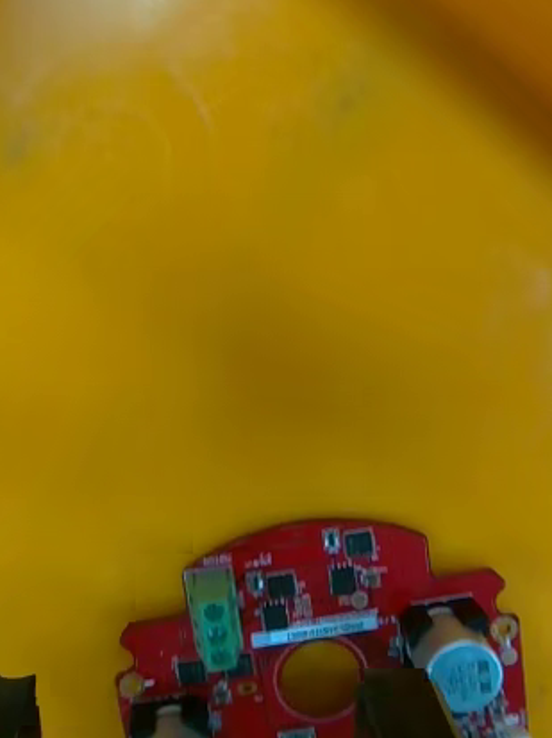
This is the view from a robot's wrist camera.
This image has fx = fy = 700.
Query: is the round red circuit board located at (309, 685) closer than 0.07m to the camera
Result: Nope
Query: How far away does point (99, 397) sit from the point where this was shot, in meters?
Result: It's 0.139m away.
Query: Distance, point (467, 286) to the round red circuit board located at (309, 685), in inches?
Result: It's about 3.7in.
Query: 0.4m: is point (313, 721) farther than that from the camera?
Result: Nope
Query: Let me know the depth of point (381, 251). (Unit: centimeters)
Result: Estimated at 13.8cm.
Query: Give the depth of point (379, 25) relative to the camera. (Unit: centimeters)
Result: About 12.6cm from the camera.
